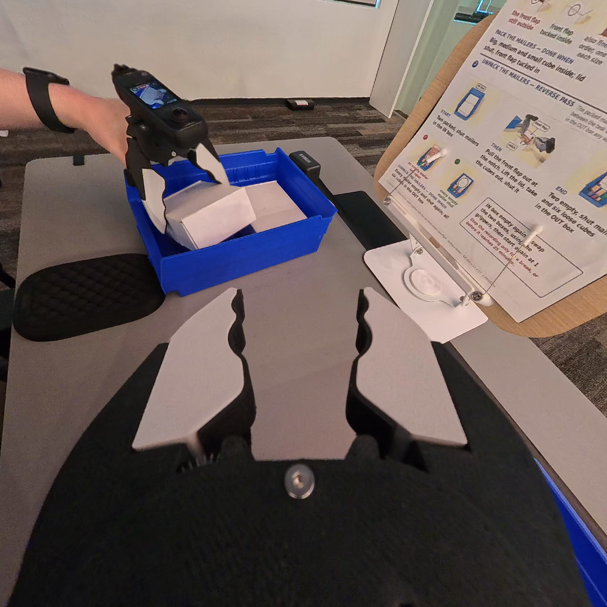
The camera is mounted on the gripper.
The surface at (70, 13) has a depth from the camera of 66.7 inches.
The surface at (72, 412) sits 11.9 inches from the camera.
From where the picture was taken, the surface at (200, 233) is about 14.1 inches away.
Between the surface at (189, 126) and the surface at (219, 100), the one closer to the camera is the surface at (189, 126).
From the viewpoint of this photo, the surface at (113, 147) is 13.3 inches away.
